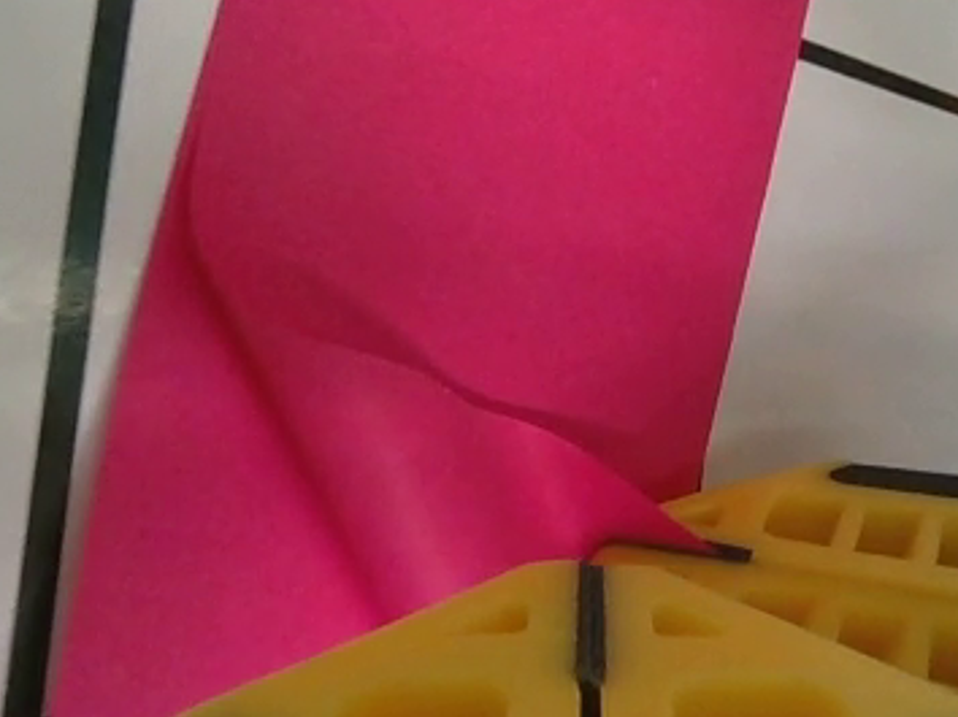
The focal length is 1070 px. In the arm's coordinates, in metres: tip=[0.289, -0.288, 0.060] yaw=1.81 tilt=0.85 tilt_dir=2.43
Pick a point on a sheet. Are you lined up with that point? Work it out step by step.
Sheet: at (504, 112)
Spot straight below the gripper: (316, 502)
Gap right in the picture ≈ 0.030 m
Gap up in the picture ≈ 0.049 m
Picture right, in the arm's axes = (cos(yaw), sin(yaw)) = (cos(1.81), sin(1.81)) = (-0.237, 0.972)
Picture up, in the arm's axes = (-sin(yaw), cos(yaw)) = (-0.972, -0.237)
Move = gap right × picture right + gap up × picture up = 0.030 × (-0.237, 0.972) + 0.049 × (-0.972, -0.237) = (-0.055, 0.018) m
New position = tip + move = (0.289, -0.288) + (-0.055, 0.018) = (0.234, -0.270) m
Length of the move = √((-0.055)² + 0.018²) = 0.058 m
Lined up (within 0.02 m)? 0.058 ≥ 0.02, so no
